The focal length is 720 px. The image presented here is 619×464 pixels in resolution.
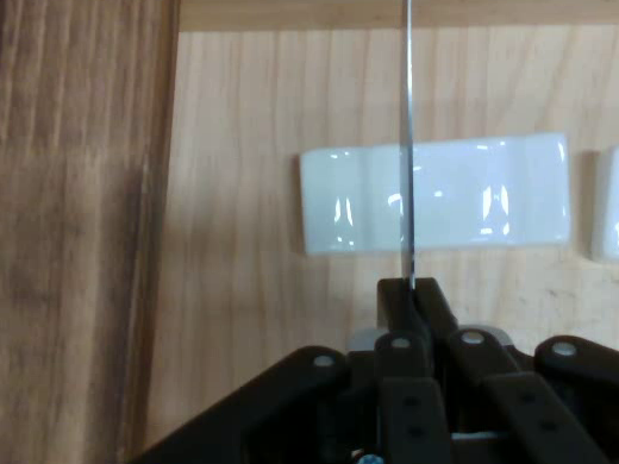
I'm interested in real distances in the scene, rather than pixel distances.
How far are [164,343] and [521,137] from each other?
0.544ft

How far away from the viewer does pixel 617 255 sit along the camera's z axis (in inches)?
10.79

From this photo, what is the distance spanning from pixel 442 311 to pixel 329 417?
0.048m

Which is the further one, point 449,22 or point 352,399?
point 449,22

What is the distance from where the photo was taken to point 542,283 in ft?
0.934

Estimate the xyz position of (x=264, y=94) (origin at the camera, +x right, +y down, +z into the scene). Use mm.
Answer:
(-19, -59, 310)

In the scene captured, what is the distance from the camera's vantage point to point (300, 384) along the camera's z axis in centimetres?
13.3

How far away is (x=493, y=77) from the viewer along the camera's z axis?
0.298 metres

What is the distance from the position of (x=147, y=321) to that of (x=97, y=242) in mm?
27

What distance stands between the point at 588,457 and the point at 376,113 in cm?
21.8

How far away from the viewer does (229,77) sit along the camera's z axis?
1.028ft

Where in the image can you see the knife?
(406, 127)

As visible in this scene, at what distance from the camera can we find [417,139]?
29.9cm

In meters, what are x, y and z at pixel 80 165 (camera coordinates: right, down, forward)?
(-0.066, -0.019, 0.207)

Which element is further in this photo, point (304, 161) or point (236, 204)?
point (236, 204)

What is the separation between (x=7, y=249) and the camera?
0.207 metres

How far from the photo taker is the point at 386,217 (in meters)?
0.277

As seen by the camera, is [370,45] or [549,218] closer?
[549,218]
